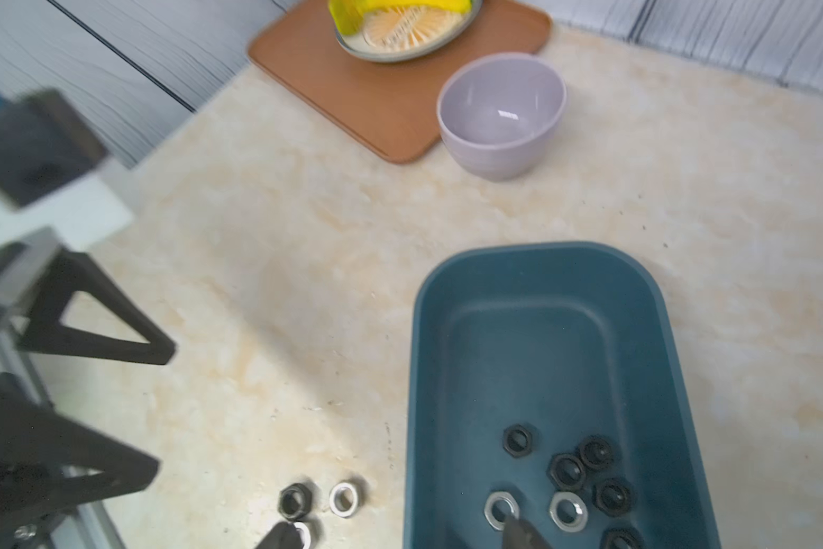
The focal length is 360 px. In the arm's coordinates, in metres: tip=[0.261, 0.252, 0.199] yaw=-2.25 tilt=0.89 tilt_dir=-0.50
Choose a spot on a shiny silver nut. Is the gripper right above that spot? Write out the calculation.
Shiny silver nut: at (570, 514)
Spot straight below the gripper: (458, 506)
Error right in the image ≈ 0.076 m
Error up in the image ≈ -0.004 m
Image right, in the arm's axes = (cos(yaw), sin(yaw)) = (cos(-2.25), sin(-2.25)) = (-0.628, -0.778)
Image up, in the arm's axes = (-sin(yaw), cos(yaw)) = (0.778, -0.628)
Move = error right × image right + error up × image up = 0.076 × (-0.628, -0.778) + (-0.004) × (0.778, -0.628) = (-0.051, -0.057) m
New position = tip + move = (0.261, 0.252) + (-0.051, -0.057) = (0.210, 0.195) m
Distance to move = √((-0.051)² + (-0.057)²) = 0.076 m
Lined up (within 0.02 m)? 0.076 ≥ 0.02, so no
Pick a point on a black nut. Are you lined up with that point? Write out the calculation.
Black nut: at (619, 543)
Spot straight below the gripper: (458, 506)
Error right in the image ≈ 0.104 m
Error up in the image ≈ -0.019 m
Image right, in the arm's axes = (cos(yaw), sin(yaw)) = (cos(-2.25), sin(-2.25)) = (-0.628, -0.778)
Image up, in the arm's axes = (-sin(yaw), cos(yaw)) = (0.778, -0.628)
Move = error right × image right + error up × image up = 0.104 × (-0.628, -0.778) + (-0.019) × (0.778, -0.628) = (-0.080, -0.069) m
New position = tip + move = (0.261, 0.252) + (-0.080, -0.069) = (0.181, 0.183) m
Distance to move = √((-0.080)² + (-0.069)²) = 0.106 m
Lined up (within 0.02 m)? 0.106 ≥ 0.02, so no
